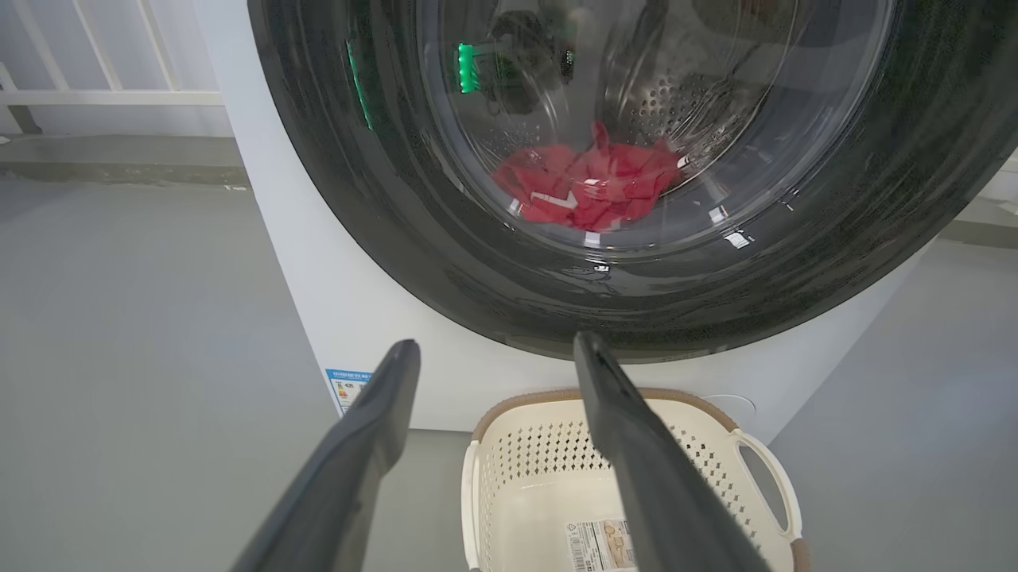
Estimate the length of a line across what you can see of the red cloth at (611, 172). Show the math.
True size ≈ 13.5 cm
Edge pixels: (520, 205), (670, 152)
Apparent size = sqrt((670 - 520)^2 + (205 - 152)^2) = 159 px
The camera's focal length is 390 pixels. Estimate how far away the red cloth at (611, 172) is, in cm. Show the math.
Depth = focal length * true size / apparent size = 390 * 13.5 / 159 = 33.1 cm
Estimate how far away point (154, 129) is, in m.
0.982
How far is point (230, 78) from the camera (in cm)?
24.6
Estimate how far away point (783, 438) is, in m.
0.522
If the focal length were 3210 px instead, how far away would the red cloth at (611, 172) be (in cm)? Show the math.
Depth = focal length * true size / apparent size = 3210 * 13.5 / 159 = 272.5 cm
